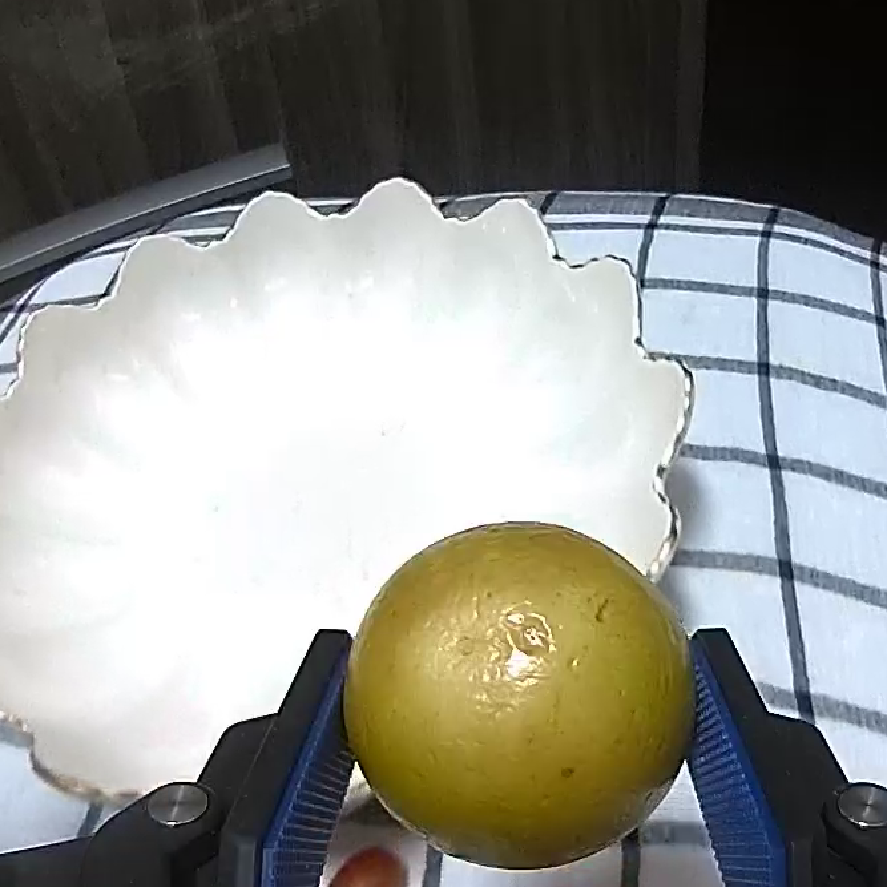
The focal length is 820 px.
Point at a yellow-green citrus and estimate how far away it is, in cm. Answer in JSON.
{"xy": [517, 686], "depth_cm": 8.6}
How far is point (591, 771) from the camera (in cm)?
8.5
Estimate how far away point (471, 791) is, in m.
0.085
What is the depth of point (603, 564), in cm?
9.8
